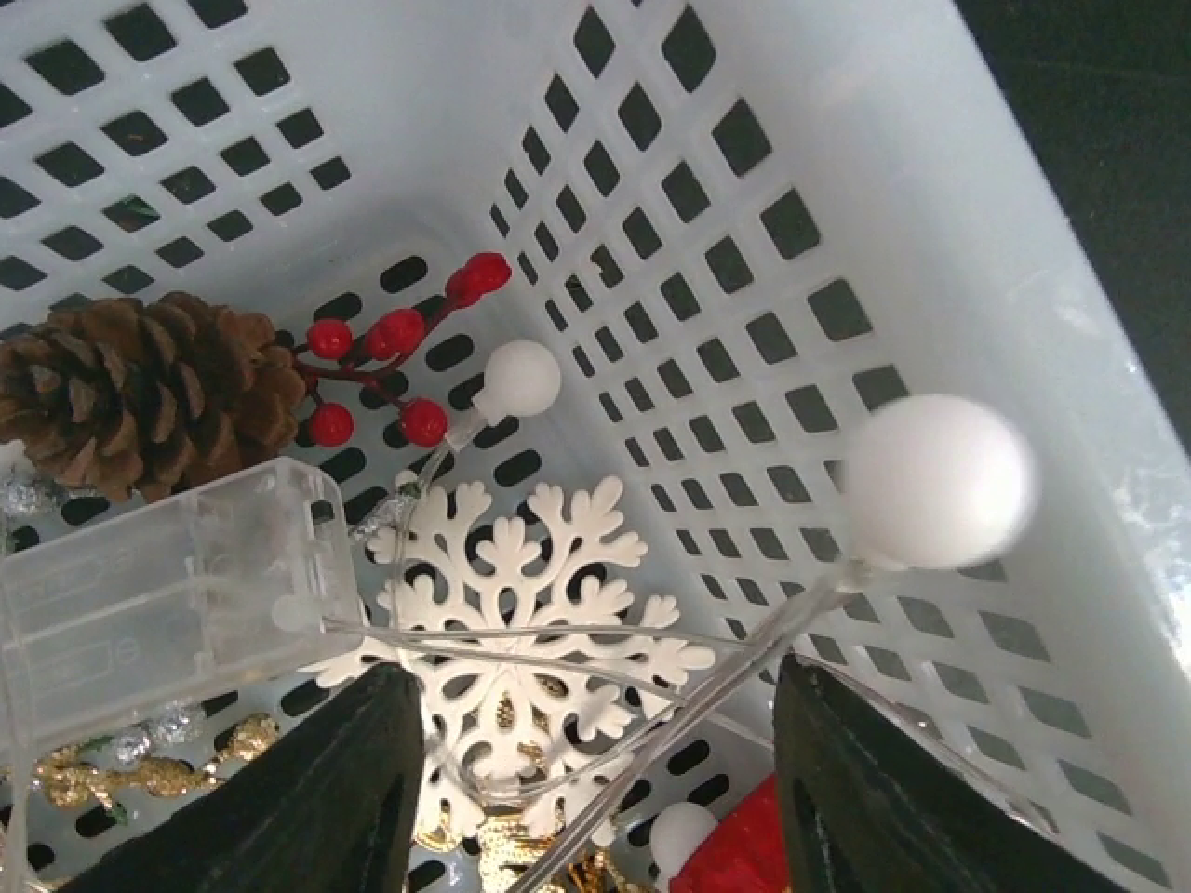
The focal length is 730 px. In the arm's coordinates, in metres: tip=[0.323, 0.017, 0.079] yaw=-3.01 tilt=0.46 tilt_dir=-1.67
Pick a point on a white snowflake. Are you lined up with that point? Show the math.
White snowflake: pixel (503, 717)
Spot straight below the gripper: (573, 605)
Gap right in the picture ~ -0.015 m
Gap up in the picture ~ -0.024 m
Picture right, in the arm's axes = (cos(yaw), sin(yaw)) = (cos(-3.01), sin(-3.01)) = (-0.991, -0.131)
Picture up, in the arm's axes = (-sin(yaw), cos(yaw)) = (0.131, -0.991)
Move = gap right * picture right + gap up * picture up = -0.015 * (-0.991, -0.131) + (-0.024) * (0.131, -0.991) = (0.012, 0.026) m
New position = tip + move = (0.323, 0.017) + (0.012, 0.026) = (0.335, 0.043) m
Length of the move = sqrt(0.012**2 + 0.026**2) = 0.029 m
Lined up (within 0.02 m)? 0.029 >= 0.02, so no
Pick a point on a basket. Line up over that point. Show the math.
Basket: pixel (775, 218)
Spot straight below the gripper: (573, 605)
Gap right in the picture ~ 0.016 m
Gap up in the picture ~ 0.057 m
Picture right, in the arm's axes = (cos(yaw), sin(yaw)) = (cos(-3.01), sin(-3.01)) = (-0.991, -0.131)
Picture up, in the arm's axes = (-sin(yaw), cos(yaw)) = (0.131, -0.991)
Move = gap right * picture right + gap up * picture up = 0.016 * (-0.991, -0.131) + 0.057 * (0.131, -0.991) = (-0.008, -0.059) m
New position = tip + move = (0.323, 0.017) + (-0.008, -0.059) = (0.315, -0.042) m
Length of the move = sqrt((-0.008)**2 + (-0.059)**2) = 0.060 m
Lined up before the move (within 0.02 m)? 0.060 >= 0.02, so no
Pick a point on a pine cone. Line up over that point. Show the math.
Pine cone: pixel (159, 399)
Spot straight below the gripper: (573, 605)
Gap right in the picture ~ -0.069 m
Gap up in the picture ~ 0.041 m
Picture right, in the arm's axes = (cos(yaw), sin(yaw)) = (cos(-3.01), sin(-3.01)) = (-0.991, -0.131)
Picture up, in the arm's axes = (-sin(yaw), cos(yaw)) = (0.131, -0.991)
Move = gap right * picture right + gap up * picture up = -0.069 * (-0.991, -0.131) + 0.041 * (0.131, -0.991) = (0.074, -0.032) m
New position = tip + move = (0.323, 0.017) + (0.074, -0.032) = (0.397, -0.015) m
Length of the move = sqrt(0.074**2 + (-0.032)**2) = 0.081 m
Lined up before the move (within 0.02 m)? 0.081 >= 0.02, so no
